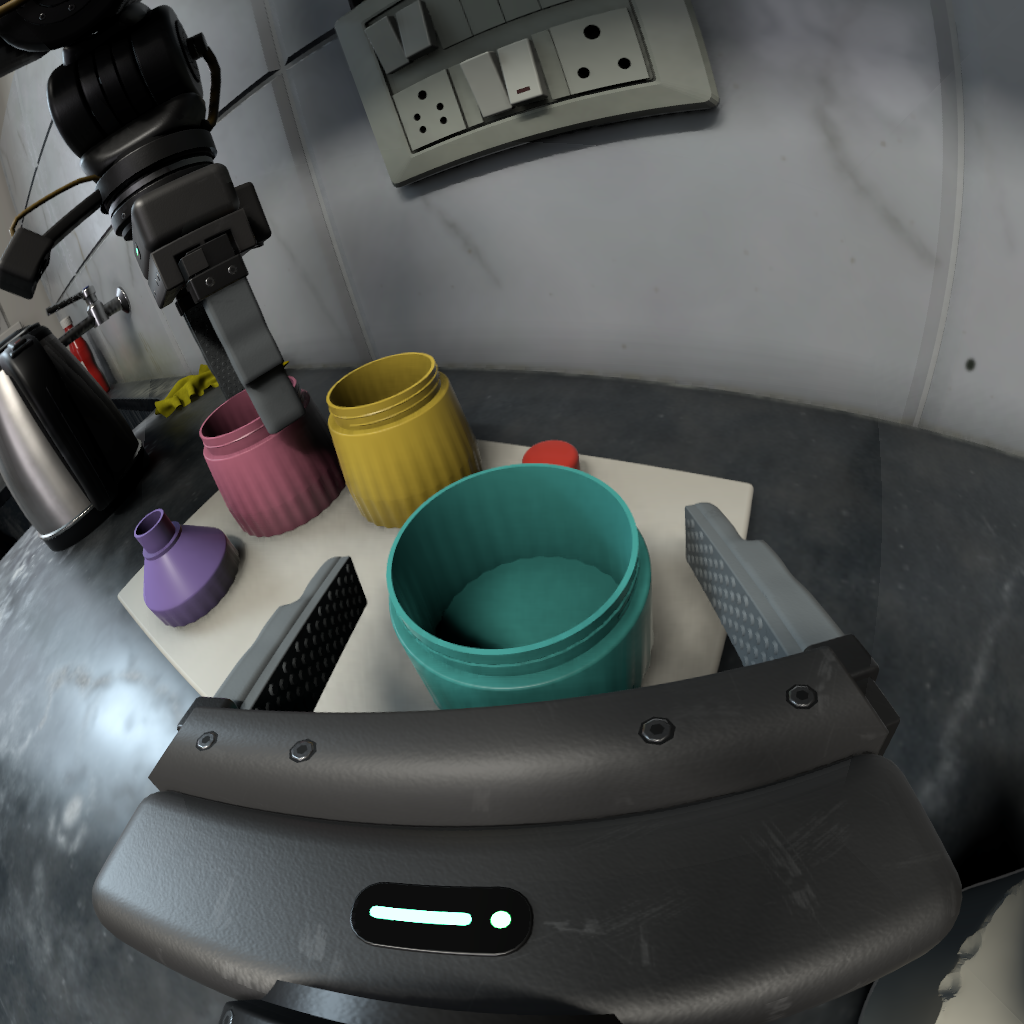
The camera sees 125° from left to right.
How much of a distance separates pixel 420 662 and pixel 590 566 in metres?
0.086

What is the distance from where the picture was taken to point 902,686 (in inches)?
4.79

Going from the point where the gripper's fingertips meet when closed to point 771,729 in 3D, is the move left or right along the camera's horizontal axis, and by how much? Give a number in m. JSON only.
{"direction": "right", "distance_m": 0.031}

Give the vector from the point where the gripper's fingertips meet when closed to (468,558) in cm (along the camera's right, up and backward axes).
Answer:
(-1.8, -0.3, -2.7)

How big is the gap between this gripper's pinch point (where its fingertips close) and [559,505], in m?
0.026

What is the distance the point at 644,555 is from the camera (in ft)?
0.435

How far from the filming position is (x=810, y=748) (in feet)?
0.144

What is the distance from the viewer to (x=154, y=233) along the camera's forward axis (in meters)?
0.131

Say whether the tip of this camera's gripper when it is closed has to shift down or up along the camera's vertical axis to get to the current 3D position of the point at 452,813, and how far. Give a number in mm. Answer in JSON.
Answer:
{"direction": "down", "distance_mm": 20}

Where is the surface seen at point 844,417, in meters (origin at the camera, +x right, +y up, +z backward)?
(0.207, 0.059, -0.239)

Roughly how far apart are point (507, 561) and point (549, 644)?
88mm

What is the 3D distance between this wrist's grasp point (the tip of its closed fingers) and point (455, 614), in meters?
0.042

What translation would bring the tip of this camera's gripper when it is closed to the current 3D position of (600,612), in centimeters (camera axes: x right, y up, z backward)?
(1.9, -0.9, 4.4)

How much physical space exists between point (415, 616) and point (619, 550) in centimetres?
7.0

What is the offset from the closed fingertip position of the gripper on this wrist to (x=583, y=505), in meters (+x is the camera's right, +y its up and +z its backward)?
(0.022, 0.017, -0.005)

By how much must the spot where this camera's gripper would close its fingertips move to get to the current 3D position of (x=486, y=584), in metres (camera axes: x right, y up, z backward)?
(-0.012, -0.014, -0.034)

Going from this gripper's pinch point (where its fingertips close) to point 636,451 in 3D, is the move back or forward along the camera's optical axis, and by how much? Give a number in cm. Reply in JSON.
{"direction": "forward", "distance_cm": 9.7}

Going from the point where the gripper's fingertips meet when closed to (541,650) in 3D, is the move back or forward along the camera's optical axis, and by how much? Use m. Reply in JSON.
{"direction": "back", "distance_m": 0.047}

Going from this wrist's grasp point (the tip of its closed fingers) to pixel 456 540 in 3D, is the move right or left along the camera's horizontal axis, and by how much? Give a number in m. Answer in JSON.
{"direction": "left", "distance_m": 0.022}

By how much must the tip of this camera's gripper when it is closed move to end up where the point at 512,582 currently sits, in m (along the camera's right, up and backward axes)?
(-0.001, -0.013, -0.032)
